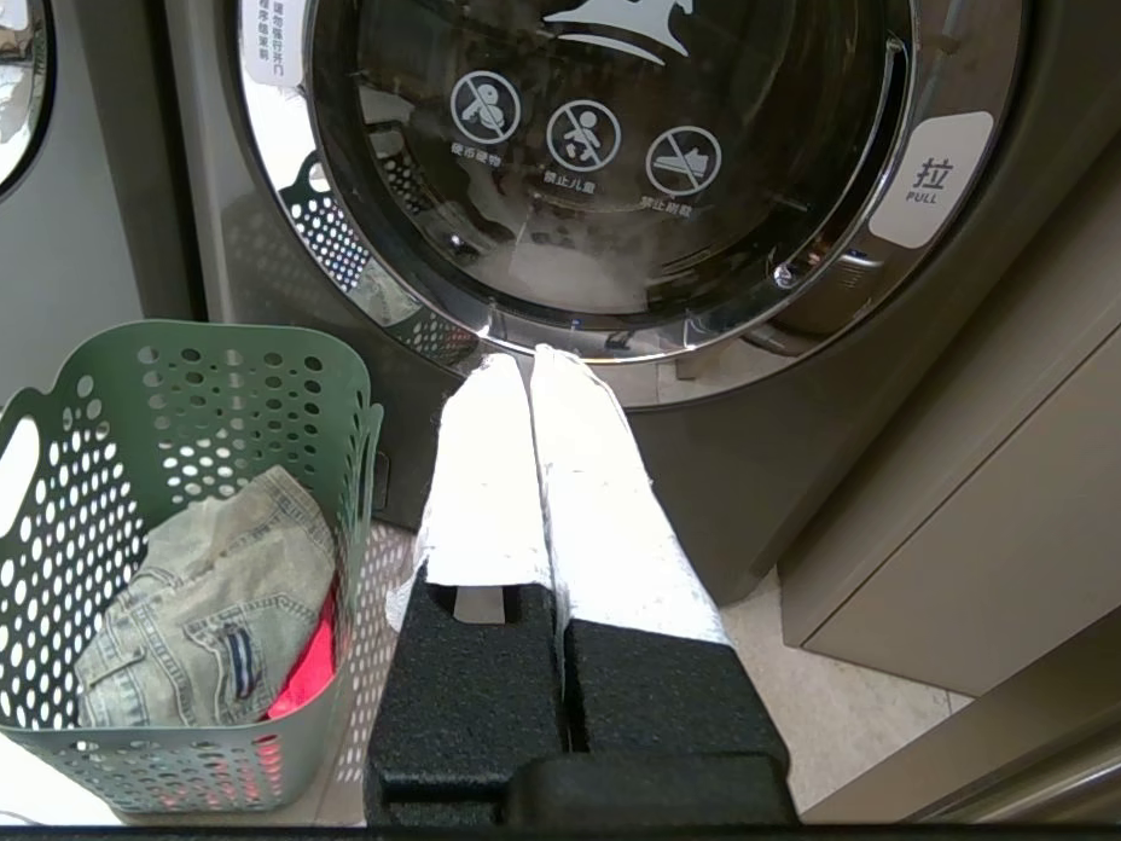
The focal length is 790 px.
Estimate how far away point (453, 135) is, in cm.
58.9
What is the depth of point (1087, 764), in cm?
35.7
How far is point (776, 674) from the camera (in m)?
0.903
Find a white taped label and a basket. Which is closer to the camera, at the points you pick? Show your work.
White taped label: pixel (945, 150), depth ~ 51.4 cm
Basket: pixel (187, 404), depth ~ 79.4 cm
Depths: 51.4 < 79.4
Answer: white taped label
